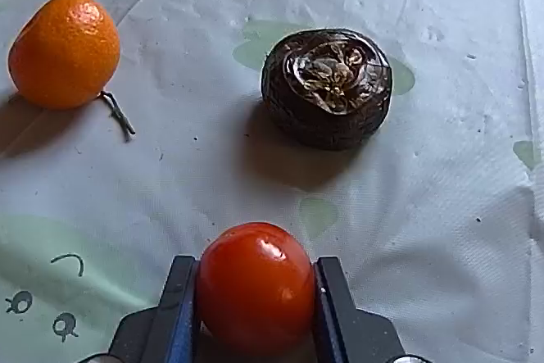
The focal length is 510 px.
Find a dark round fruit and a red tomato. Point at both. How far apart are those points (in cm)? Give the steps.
Dark round fruit: at (328, 88), depth: about 14.5 cm
Red tomato: at (256, 288), depth: about 10.3 cm
Difference across the image: about 5.1 cm
Depth difference = 14.5 - 10.3 = 4.2 cm
Straight-line distance = sqrt(difference across the image^2 + depth difference^2) = sqrt(5.1^2 + 4.2^2) = 6.6 cm
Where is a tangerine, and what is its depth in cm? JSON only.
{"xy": [63, 52], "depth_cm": 15.1}
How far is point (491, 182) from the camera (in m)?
0.146
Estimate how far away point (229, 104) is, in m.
0.170
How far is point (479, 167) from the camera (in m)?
0.150
